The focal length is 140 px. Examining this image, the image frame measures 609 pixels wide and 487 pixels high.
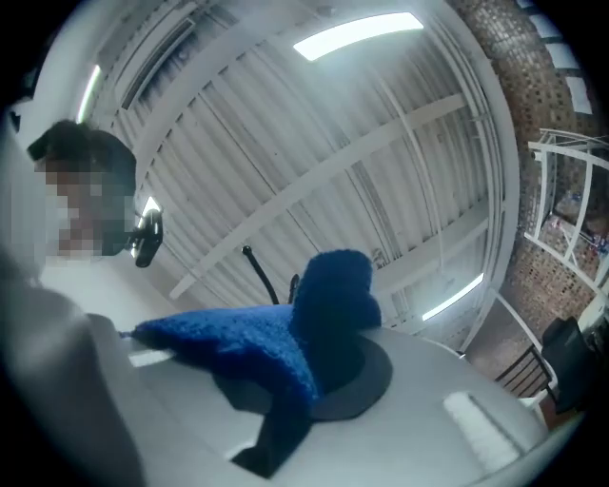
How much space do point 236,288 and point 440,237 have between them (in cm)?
298.3

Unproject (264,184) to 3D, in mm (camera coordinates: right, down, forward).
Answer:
(-471, -604, 1459)

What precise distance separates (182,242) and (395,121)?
3047mm

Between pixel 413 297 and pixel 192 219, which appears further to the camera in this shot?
pixel 413 297

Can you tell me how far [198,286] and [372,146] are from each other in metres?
3.344

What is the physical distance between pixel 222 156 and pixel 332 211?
1.381 meters

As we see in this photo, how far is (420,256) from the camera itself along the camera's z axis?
65.14 inches

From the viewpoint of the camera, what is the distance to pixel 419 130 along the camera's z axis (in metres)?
1.122

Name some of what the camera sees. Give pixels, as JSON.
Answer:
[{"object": "cloth", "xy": [285, 337]}]

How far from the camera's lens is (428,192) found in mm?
1444

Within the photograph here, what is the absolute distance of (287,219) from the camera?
1.644 m

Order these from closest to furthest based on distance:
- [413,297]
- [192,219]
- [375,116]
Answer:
1. [375,116]
2. [192,219]
3. [413,297]

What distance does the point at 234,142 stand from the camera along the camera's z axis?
123.9cm

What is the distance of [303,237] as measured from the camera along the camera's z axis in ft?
5.738

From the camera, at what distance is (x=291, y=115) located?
1139 mm

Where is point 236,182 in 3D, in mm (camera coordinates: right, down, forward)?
(-792, -643, 1441)

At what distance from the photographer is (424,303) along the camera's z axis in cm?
235.2

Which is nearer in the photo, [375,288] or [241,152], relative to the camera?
[241,152]
